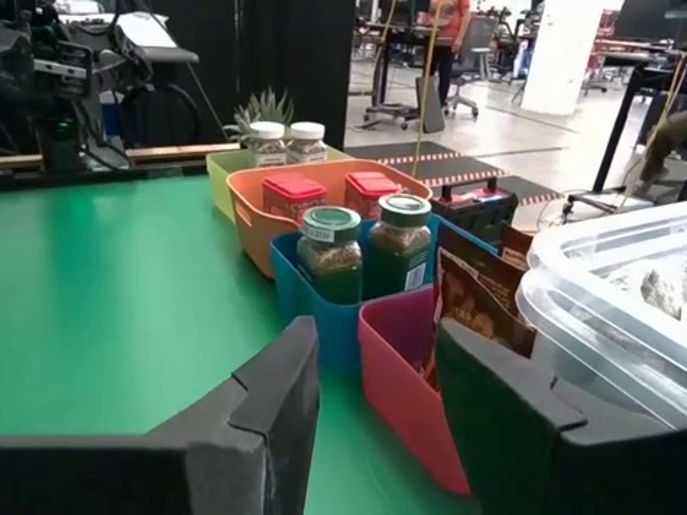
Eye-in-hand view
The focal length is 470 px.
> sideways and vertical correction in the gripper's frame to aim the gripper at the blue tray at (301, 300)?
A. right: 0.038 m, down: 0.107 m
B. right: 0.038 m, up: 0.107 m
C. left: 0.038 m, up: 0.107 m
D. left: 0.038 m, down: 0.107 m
D
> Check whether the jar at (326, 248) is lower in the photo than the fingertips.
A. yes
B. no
B
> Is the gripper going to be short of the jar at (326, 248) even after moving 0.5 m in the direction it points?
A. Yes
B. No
B
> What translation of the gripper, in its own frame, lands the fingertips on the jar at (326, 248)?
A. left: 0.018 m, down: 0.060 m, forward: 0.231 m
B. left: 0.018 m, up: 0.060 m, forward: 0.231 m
A
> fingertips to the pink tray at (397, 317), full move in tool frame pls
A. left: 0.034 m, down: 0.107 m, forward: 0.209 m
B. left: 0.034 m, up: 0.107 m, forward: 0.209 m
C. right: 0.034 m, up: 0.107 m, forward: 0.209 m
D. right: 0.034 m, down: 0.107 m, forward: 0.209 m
D
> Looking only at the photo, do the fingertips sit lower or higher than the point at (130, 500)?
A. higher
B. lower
A
